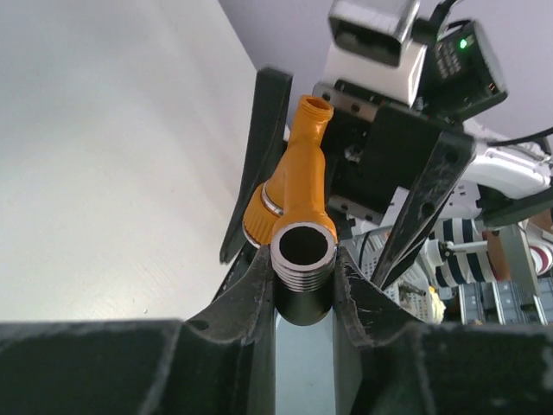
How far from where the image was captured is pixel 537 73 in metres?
0.651

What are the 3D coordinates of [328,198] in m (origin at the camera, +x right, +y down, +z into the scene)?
(0.040, -0.007, 0.279)

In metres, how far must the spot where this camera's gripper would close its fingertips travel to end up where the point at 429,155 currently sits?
0.117

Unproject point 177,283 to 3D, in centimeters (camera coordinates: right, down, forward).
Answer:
(-11.9, 9.2, 46.3)

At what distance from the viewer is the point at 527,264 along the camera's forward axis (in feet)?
3.265

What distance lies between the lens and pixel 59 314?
0.347m

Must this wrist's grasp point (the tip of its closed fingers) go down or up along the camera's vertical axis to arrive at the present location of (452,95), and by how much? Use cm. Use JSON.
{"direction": "up", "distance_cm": 9.9}

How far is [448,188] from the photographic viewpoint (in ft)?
0.673

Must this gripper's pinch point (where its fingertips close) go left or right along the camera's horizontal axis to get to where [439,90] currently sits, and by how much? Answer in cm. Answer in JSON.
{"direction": "right", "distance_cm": 10.6}

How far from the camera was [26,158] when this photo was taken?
359 millimetres

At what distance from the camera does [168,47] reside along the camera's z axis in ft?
1.824

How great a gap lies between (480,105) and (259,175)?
0.558 feet

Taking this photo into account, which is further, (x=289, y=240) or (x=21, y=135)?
(x=21, y=135)

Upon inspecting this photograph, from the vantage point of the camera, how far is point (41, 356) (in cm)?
3.5

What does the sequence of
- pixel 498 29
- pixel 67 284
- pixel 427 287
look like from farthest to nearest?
pixel 427 287 → pixel 498 29 → pixel 67 284

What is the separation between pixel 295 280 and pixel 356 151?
0.475 feet

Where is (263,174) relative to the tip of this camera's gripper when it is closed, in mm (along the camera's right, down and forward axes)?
(-20, -40, 95)

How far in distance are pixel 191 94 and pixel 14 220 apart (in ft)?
1.023

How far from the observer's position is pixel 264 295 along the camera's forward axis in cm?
9.6

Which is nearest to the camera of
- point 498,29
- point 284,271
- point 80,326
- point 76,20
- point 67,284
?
point 80,326

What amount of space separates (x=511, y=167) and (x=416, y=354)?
45.3 cm

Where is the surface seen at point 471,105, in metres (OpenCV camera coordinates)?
(0.142, -0.075, 0.258)

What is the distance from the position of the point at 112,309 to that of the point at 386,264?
296 millimetres

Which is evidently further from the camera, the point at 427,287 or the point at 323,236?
the point at 427,287

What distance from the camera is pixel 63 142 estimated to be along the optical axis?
392 mm

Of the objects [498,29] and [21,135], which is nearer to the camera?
[21,135]
